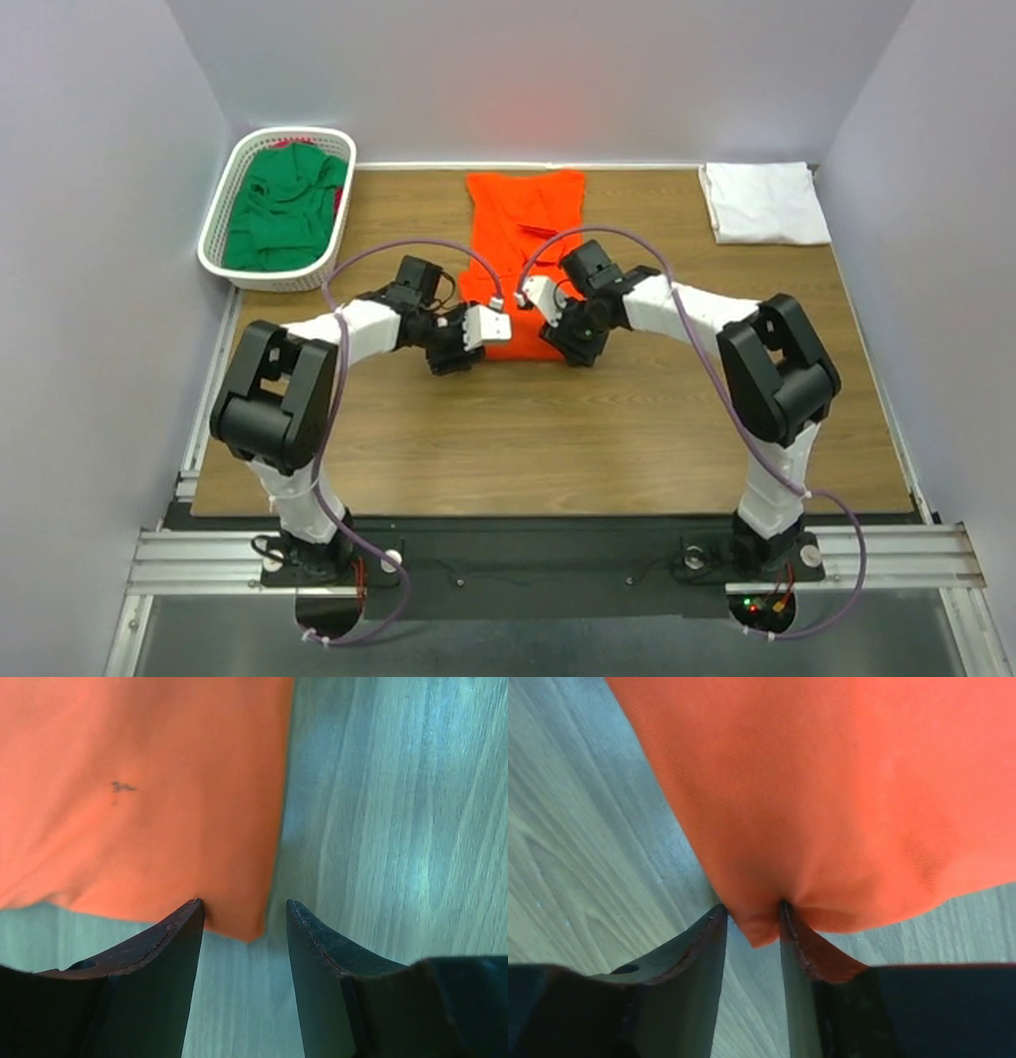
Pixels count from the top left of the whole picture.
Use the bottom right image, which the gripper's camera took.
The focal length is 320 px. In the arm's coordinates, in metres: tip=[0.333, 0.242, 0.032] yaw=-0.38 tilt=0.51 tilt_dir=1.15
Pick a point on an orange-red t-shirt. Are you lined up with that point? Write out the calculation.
Orange-red t-shirt: pixel (825, 797)
Where the gripper would land: (752, 910)
Error right in the image ≈ 0.031 m
Error up in the image ≈ 0.052 m
Image right, in the arm's axes = (cos(yaw), sin(yaw)) = (cos(-0.38), sin(-0.38)) = (0.929, -0.371)
Image up, in the arm's axes = (-sin(yaw), cos(yaw)) = (0.371, 0.929)
Move = error right * image right + error up * image up = 0.031 * (0.929, -0.371) + 0.052 * (0.371, 0.929) = (0.048, 0.037) m
Goal = tip + move = (0.333, 0.242) + (0.048, 0.037) = (0.381, 0.279) m
Distance to move = sqrt(0.048^2 + 0.037^2) = 0.061 m
Lined up (within 0.02 m)? 0.061 >= 0.02, so no
